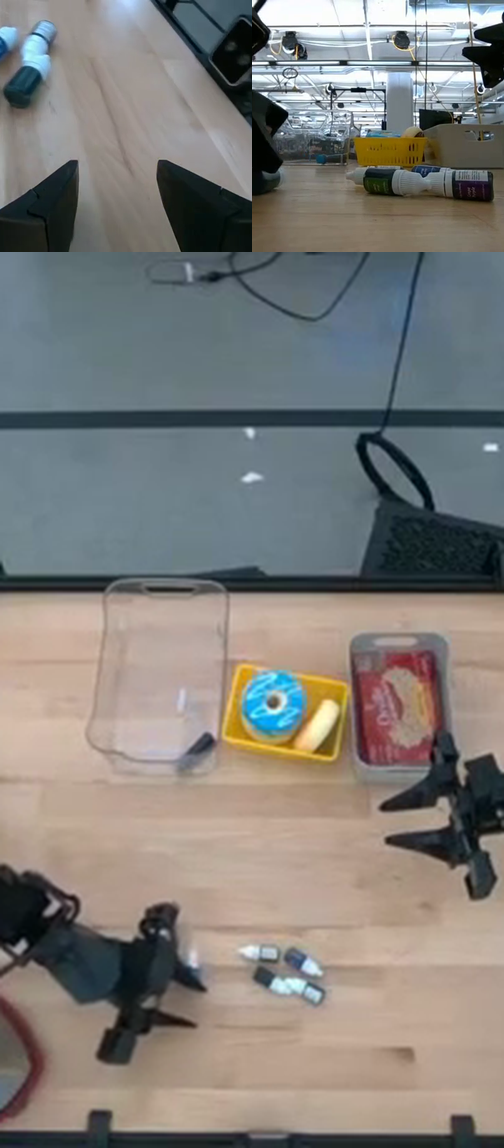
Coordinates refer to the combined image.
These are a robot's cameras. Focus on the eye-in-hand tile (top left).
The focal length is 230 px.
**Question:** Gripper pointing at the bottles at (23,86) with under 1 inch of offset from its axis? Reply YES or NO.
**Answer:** NO.

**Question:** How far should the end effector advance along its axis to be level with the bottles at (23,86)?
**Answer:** About 0.039 meters.

